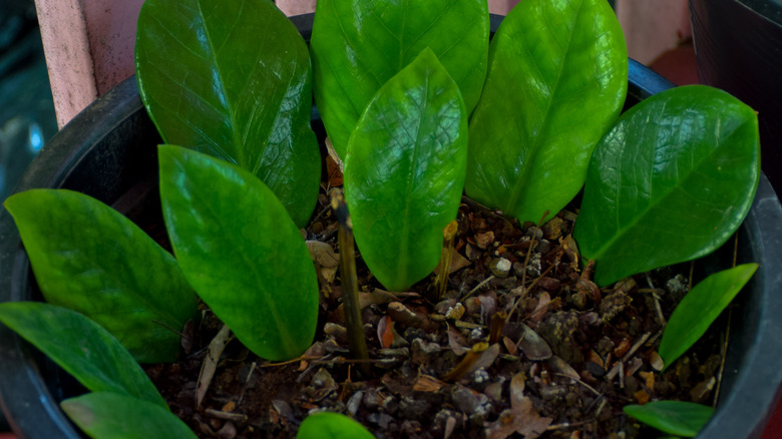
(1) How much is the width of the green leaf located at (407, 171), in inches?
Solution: 1.5 in
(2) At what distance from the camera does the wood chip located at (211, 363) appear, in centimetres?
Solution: 37.9 cm
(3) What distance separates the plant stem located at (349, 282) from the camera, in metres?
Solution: 0.330 m
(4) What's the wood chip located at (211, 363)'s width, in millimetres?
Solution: 5 mm
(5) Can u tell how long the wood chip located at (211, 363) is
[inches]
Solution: 1.1 in
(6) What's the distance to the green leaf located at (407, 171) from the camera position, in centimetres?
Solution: 36.9 cm
